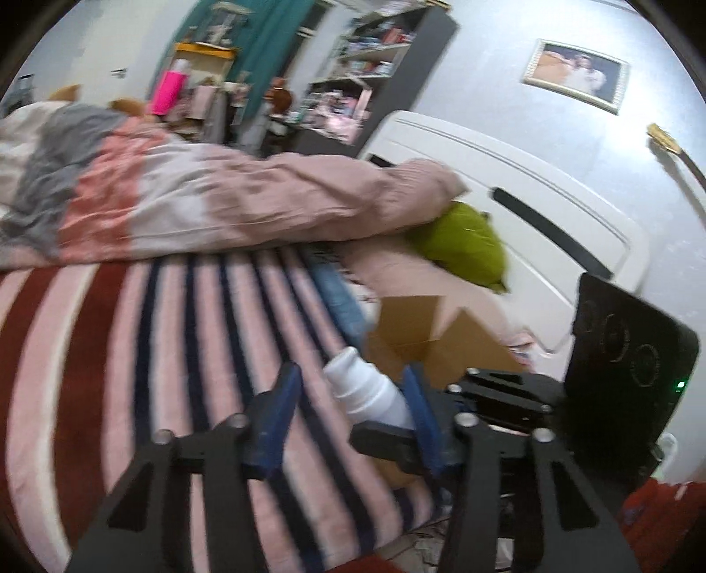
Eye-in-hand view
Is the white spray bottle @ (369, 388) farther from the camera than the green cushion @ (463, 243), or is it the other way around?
green cushion

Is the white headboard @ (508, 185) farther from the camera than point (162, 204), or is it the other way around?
white headboard @ (508, 185)

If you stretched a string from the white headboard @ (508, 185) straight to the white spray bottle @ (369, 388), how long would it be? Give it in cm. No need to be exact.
99

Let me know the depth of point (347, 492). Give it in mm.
256

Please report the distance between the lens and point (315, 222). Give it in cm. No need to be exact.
58

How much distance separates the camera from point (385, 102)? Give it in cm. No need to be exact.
129

